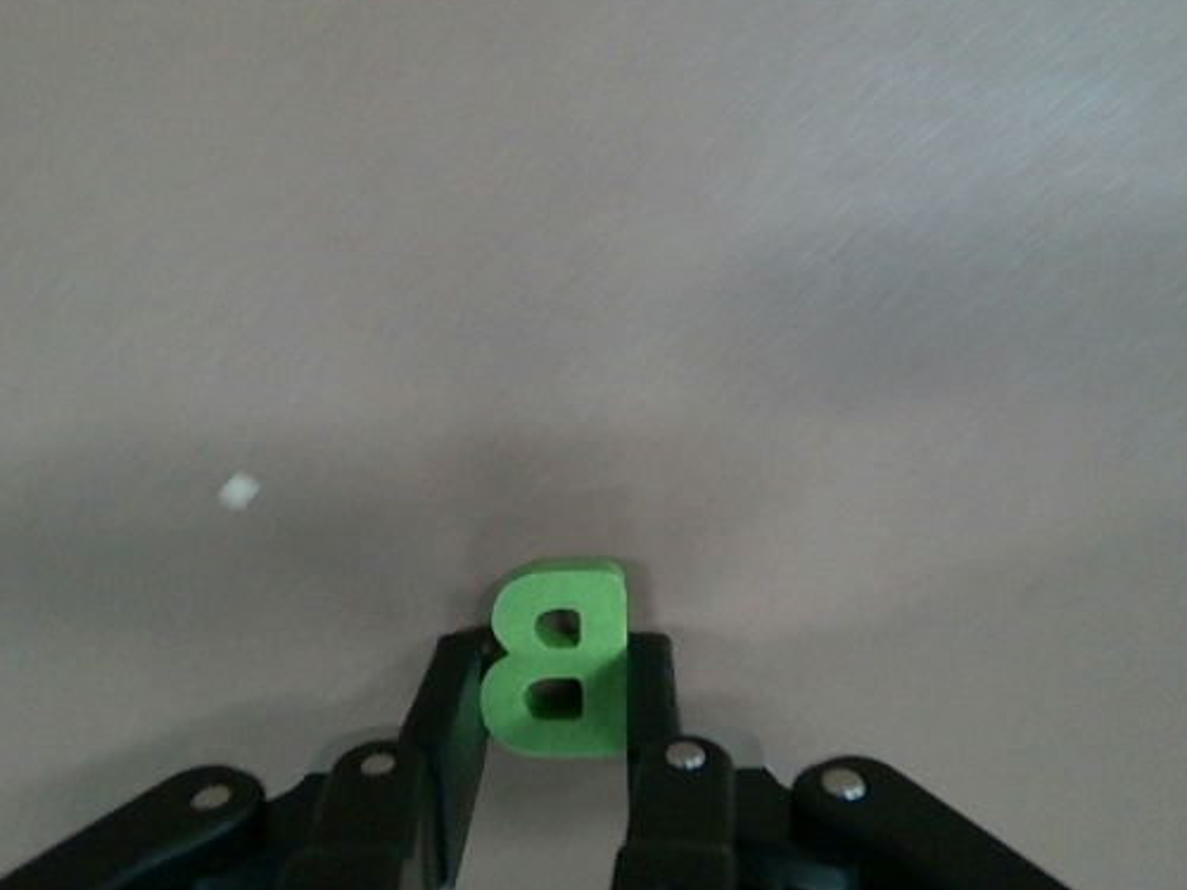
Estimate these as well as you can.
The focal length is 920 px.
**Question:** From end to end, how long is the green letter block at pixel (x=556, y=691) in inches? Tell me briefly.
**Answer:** Somewhere around 1.2 inches.

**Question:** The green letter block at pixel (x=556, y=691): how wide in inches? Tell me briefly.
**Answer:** 0.8 inches wide.

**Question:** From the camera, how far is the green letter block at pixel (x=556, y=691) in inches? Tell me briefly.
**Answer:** About 6.1 inches from the camera.

